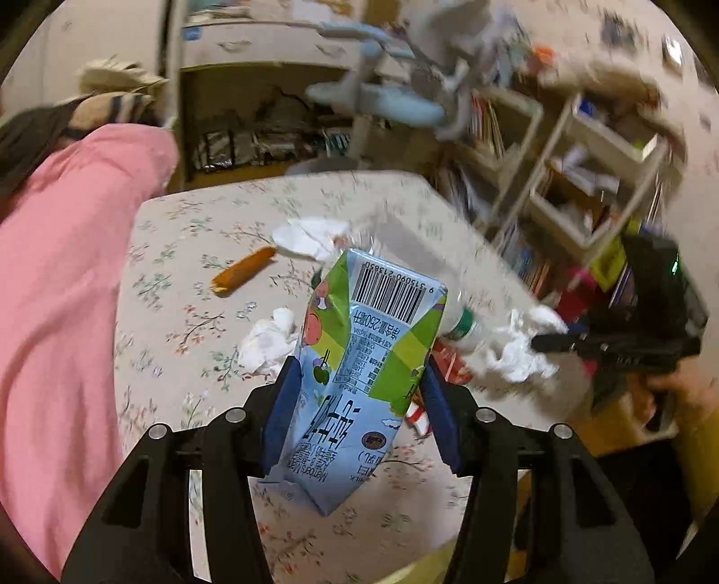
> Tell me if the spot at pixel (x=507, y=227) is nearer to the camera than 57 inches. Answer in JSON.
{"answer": true}
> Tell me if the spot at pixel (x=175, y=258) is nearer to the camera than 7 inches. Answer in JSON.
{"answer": false}
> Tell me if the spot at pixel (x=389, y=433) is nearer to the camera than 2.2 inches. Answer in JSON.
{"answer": false}
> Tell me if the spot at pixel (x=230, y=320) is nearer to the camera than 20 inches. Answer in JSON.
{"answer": true}
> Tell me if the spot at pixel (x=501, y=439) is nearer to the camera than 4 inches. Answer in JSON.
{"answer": true}
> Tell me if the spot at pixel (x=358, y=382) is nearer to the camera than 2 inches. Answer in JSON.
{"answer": false}
